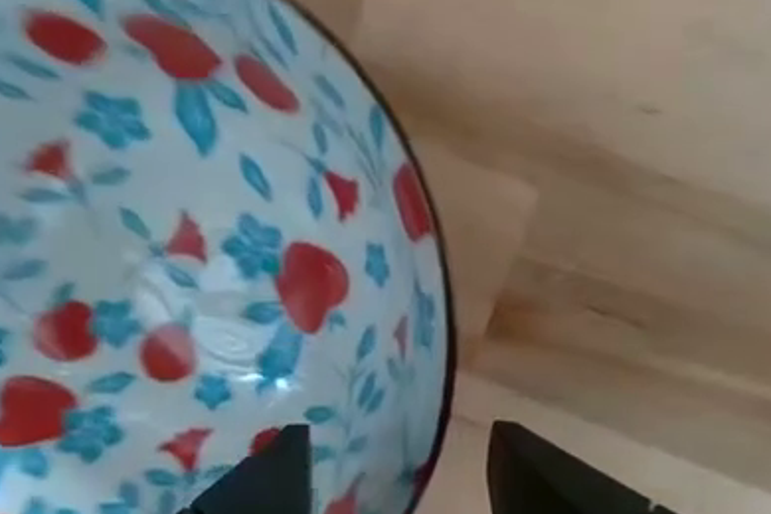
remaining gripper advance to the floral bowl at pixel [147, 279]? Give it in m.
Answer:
0.053 meters or so.
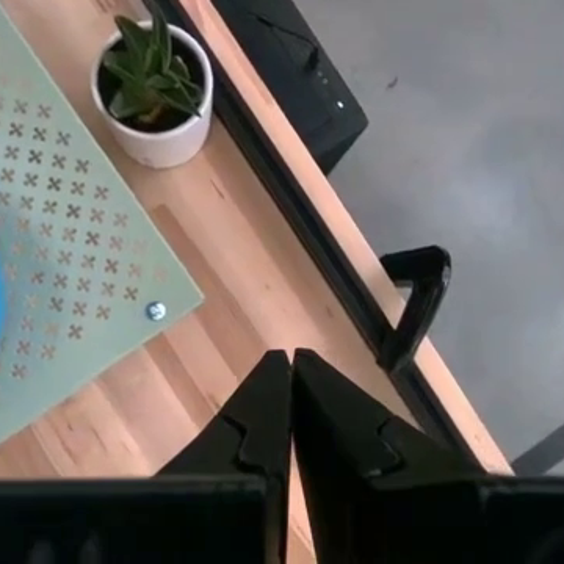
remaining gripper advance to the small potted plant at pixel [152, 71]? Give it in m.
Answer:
0.239 meters or so.
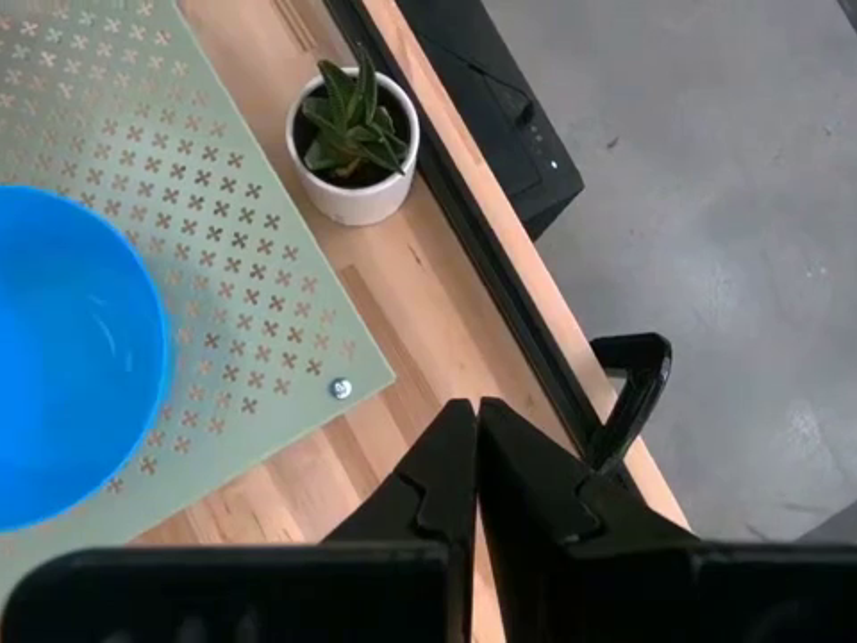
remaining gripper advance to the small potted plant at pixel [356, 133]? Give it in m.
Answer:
0.238 meters or so.
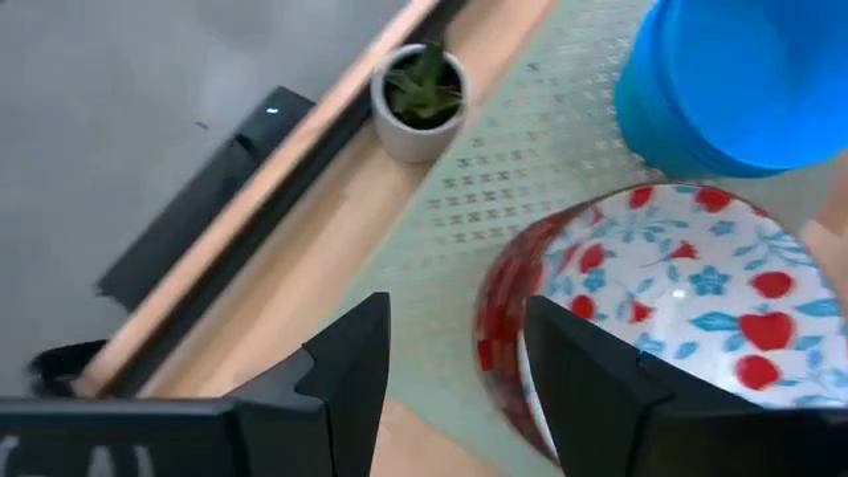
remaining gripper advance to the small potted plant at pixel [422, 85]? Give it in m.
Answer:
0.249 meters or so.
